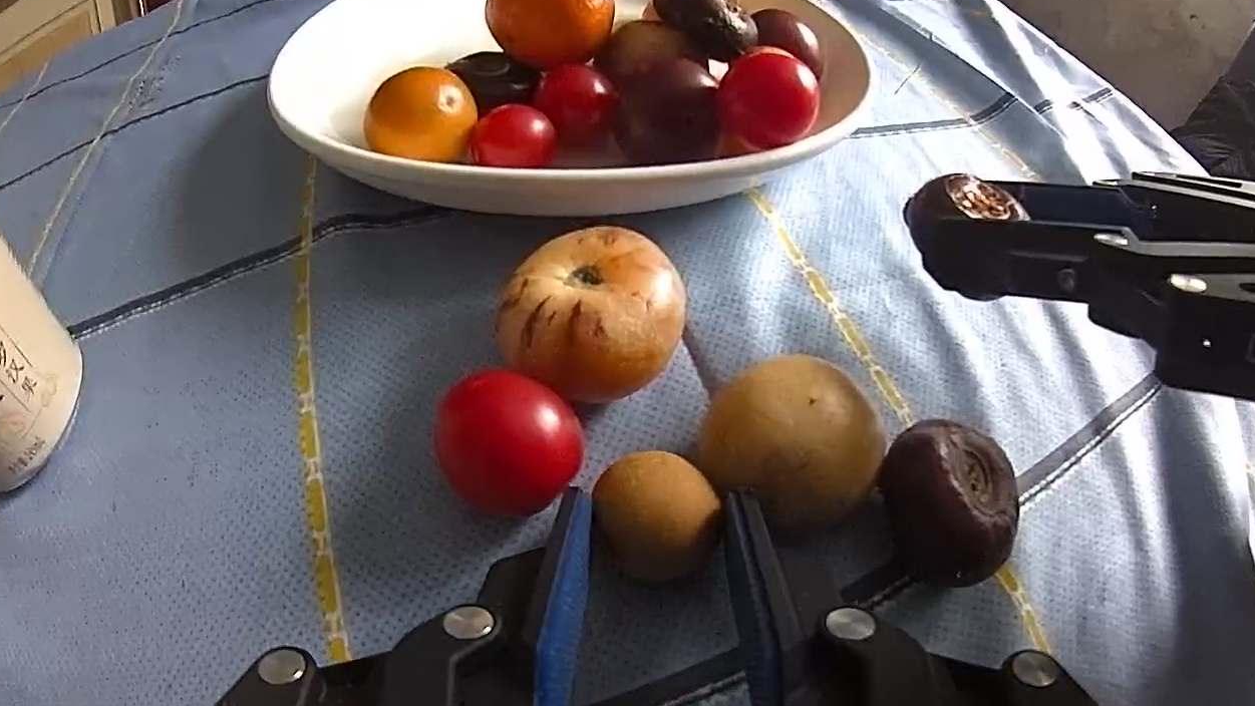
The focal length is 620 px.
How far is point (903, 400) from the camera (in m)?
0.168
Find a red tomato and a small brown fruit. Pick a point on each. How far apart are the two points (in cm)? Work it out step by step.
Red tomato: at (508, 439), depth ≈ 12.1 cm
Small brown fruit: at (656, 514), depth ≈ 11.9 cm
Difference in the image plane ≈ 3.3 cm
Depth difference = 12.1 - 11.9 = 0.2 cm
Distance = sqrt(difference in the image plane^2 + depth difference^2) = sqrt(3.3^2 + 0.2^2) = 3.3 cm
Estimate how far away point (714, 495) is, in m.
0.126
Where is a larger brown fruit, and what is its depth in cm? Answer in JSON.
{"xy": [792, 439], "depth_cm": 12.4}
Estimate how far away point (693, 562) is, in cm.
12.1
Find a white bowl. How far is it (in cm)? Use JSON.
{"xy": [566, 199], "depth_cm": 16.2}
